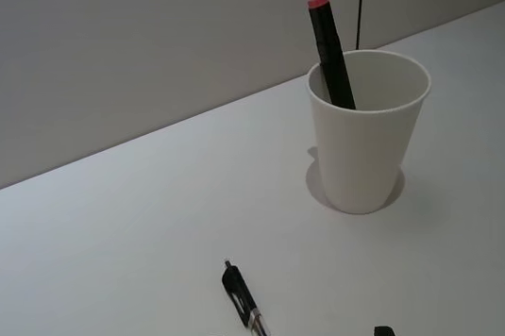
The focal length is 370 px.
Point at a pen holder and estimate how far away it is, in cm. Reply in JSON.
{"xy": [367, 133], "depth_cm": 25.8}
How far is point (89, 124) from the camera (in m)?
0.40
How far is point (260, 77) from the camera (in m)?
0.47
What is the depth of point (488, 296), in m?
0.28
